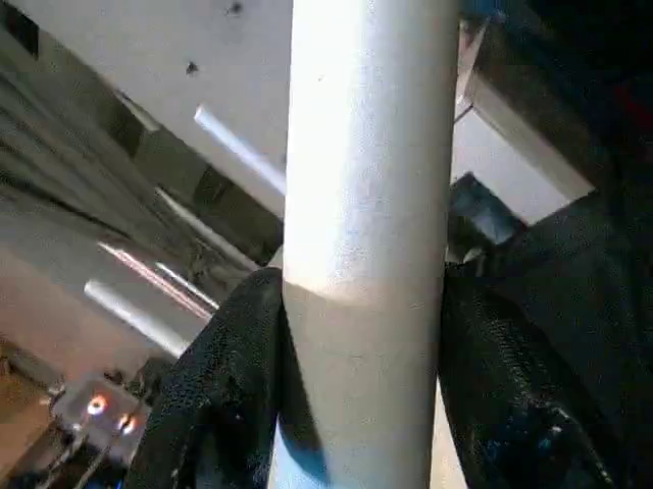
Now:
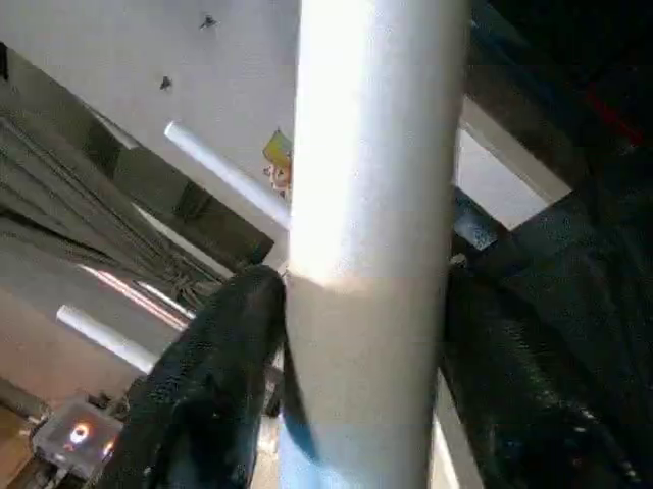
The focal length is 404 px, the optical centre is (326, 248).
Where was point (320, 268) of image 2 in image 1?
moved
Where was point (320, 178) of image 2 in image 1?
moved
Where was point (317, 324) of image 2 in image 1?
moved
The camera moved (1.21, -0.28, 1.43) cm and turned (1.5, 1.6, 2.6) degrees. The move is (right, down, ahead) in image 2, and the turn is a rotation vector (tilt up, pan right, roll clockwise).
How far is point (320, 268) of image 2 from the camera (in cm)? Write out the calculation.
In image 1: it moved, so can't triangulate
Estimated depth ≈ 8.4 cm
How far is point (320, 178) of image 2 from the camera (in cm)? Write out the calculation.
In image 1: it moved, so can't triangulate
Estimated depth ≈ 8.4 cm
